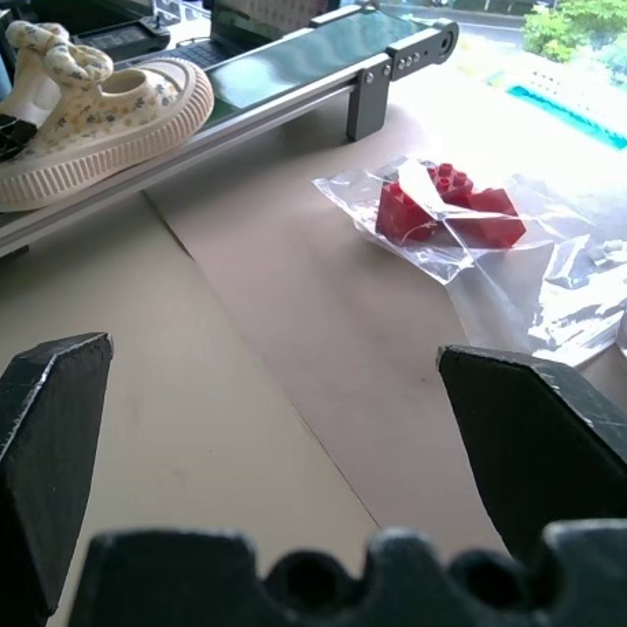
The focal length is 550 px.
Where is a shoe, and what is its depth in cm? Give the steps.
Location: (114, 124)
Opposite edges: (56, 49), (113, 173)
Size in pixels = sqrt((113 - 56)^2 + (173 - 49)^2) = 136 px
True size ≈ 7.9 cm
Distance from the camera = focal length * true size / size in pixels = 550 * 7.9 / 136 = 31.9 cm
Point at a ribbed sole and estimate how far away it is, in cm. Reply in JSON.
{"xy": [32, 184], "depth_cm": 30.8}
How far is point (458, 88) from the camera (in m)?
0.529
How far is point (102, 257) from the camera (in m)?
0.385
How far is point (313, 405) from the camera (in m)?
0.284
